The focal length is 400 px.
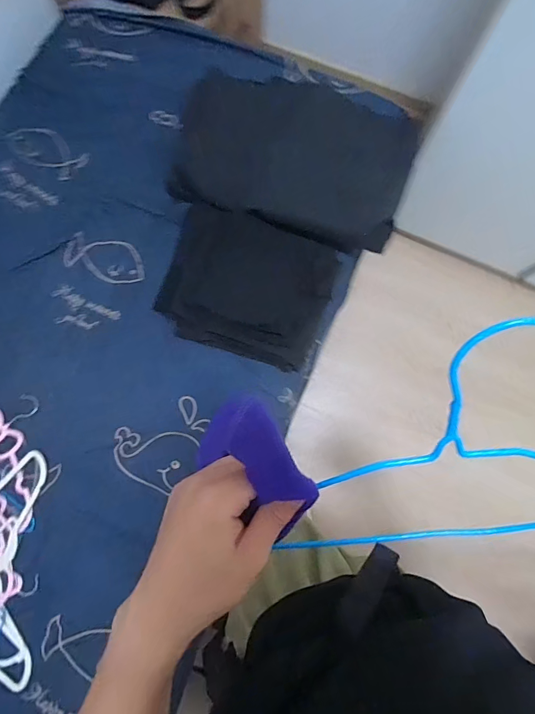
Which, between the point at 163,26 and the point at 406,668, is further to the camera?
the point at 163,26

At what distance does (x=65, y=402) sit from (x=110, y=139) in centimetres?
64.4

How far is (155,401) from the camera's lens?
2.891ft

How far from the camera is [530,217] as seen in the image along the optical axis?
4.776ft

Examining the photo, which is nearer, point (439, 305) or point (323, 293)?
point (323, 293)

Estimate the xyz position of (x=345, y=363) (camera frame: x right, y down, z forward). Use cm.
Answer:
(25.6, 1.9, 131.3)

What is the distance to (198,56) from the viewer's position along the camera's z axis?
3.207ft

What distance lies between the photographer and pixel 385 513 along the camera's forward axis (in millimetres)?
1279

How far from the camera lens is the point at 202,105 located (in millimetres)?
878

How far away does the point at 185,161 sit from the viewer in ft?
2.88

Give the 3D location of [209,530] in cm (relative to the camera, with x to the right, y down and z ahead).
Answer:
(-3.8, 11.1, 25.9)

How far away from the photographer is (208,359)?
88.5cm

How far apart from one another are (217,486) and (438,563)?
1294mm

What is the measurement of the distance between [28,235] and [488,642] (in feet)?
3.59

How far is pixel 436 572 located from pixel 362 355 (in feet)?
2.34

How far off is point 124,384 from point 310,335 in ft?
1.40

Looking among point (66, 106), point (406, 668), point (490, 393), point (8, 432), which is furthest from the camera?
point (490, 393)

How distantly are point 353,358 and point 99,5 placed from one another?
1.20 m

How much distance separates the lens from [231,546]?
25.7cm

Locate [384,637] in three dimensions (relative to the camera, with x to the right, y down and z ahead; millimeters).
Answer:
(115, 276, 401)

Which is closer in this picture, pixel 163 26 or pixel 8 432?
pixel 8 432

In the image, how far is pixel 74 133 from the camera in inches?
37.86

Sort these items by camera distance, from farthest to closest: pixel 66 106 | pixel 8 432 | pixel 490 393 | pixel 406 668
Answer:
1. pixel 490 393
2. pixel 66 106
3. pixel 8 432
4. pixel 406 668
